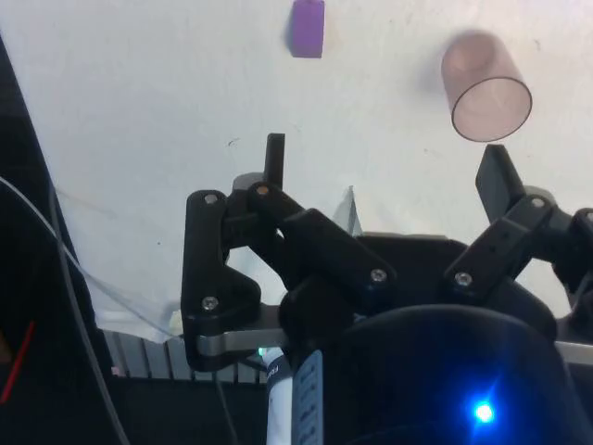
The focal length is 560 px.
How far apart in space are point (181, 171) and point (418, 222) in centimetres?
30.6

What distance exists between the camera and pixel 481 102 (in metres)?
0.500

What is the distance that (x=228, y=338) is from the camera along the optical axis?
0.483 ft

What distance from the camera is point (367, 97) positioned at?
1.974ft

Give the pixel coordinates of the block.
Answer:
(307, 26)

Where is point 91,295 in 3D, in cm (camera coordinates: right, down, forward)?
(-30.8, 9.3, 84.3)

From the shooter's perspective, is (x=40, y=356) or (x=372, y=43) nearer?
(x=372, y=43)

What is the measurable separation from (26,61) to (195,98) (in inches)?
6.65

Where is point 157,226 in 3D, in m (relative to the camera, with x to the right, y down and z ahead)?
(-0.184, -0.008, 0.741)

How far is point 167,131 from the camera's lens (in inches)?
24.97

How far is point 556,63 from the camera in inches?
22.55

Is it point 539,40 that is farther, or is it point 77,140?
point 77,140

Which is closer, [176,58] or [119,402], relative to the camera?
[176,58]

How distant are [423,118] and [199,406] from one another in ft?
2.191

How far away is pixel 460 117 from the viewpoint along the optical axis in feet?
1.662

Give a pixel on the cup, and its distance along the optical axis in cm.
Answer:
(485,88), 49.3 cm

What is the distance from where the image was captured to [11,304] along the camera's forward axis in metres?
1.552

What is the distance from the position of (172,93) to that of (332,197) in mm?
227

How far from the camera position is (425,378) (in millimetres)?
106
